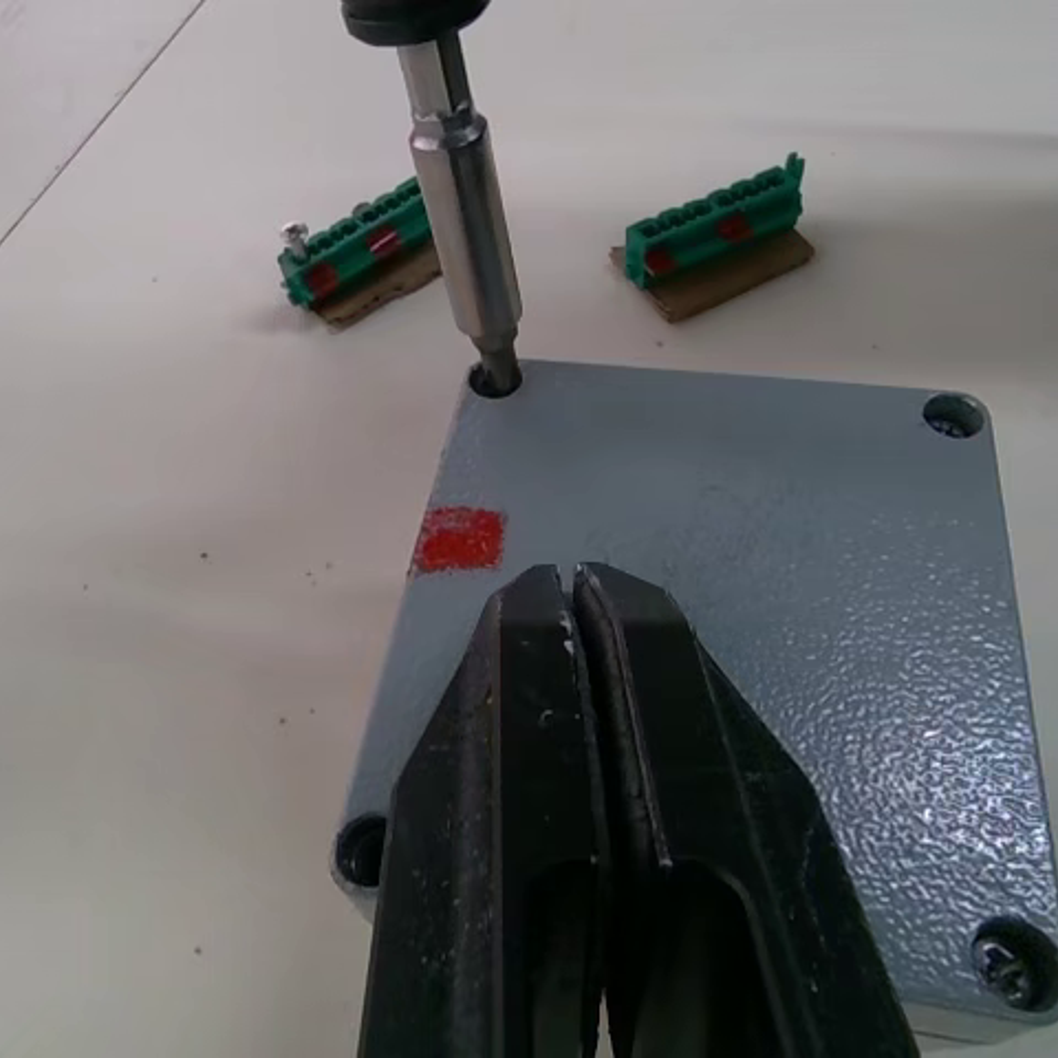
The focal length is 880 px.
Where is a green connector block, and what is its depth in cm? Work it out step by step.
Location: (693, 232)
Edges: (624, 265), (799, 187)
Size in pixels = √((799 − 624)² + (265 − 187)²) = 192 px
Actual size ≈ 4.7 cm
Depth = focal length × actual size ÷ size in pixels = 880 × 4.7 ÷ 192 = 21.5 cm
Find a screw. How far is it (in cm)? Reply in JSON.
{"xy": [292, 232], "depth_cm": 20.9}
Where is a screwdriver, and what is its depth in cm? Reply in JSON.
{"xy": [452, 155], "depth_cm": 9.8}
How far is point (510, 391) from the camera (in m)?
0.125
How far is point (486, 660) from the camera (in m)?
0.081
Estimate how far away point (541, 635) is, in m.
0.083
